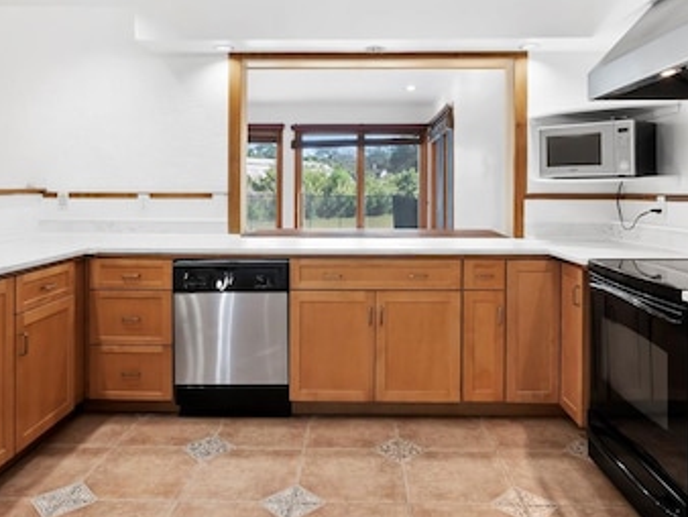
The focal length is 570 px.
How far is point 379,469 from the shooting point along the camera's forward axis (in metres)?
2.54

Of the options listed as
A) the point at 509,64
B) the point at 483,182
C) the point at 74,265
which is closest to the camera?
the point at 74,265

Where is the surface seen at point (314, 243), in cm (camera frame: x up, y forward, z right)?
(11, 328, -17)

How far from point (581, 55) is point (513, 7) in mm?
562

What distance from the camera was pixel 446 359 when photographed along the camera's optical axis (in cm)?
301

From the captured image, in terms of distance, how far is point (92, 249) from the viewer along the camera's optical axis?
3000 mm

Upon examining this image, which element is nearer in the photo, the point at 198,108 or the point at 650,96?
the point at 650,96

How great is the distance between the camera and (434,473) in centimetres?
251

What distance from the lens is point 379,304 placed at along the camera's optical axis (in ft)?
9.85

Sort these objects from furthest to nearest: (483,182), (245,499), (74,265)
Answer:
(483,182), (74,265), (245,499)

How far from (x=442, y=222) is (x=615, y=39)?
11.6 ft

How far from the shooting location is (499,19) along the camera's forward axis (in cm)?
314

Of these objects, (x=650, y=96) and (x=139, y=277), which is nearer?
(x=650, y=96)

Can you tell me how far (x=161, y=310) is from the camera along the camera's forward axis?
305cm

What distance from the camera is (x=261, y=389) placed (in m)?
3.08

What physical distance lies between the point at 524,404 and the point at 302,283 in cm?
130

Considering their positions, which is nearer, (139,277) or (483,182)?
(139,277)

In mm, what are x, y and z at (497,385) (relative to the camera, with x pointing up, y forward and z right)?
(-634, 3016, 794)

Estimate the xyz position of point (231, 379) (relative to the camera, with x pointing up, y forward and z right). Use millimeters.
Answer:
(-611, 3074, -586)

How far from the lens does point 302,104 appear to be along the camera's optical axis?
7.32m

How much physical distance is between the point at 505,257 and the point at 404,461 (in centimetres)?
111

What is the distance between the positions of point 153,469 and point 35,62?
2656 millimetres

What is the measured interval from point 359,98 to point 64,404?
522cm
